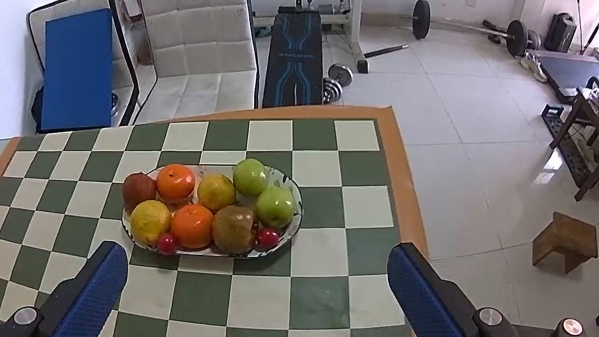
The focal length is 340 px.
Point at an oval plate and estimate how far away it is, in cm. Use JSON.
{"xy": [295, 217], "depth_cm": 46.0}
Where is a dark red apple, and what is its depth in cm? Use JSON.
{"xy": [138, 190], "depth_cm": 46.7}
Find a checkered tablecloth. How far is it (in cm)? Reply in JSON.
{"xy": [258, 330], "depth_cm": 38.2}
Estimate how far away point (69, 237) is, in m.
0.489
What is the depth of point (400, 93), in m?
1.713
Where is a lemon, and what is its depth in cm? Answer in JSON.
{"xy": [150, 220], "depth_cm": 43.2}
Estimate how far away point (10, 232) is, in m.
0.497
